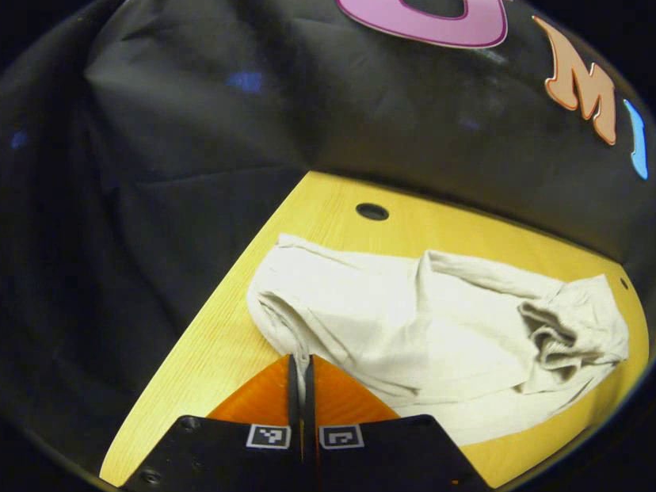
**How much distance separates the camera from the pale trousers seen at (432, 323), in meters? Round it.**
about 0.22 metres

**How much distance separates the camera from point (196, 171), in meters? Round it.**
about 0.43 metres

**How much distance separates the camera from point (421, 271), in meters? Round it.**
about 0.27 metres

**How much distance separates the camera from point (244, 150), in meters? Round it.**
about 0.44 metres

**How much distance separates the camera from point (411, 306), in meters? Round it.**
about 0.24 metres

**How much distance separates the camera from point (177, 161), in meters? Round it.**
about 0.40 metres

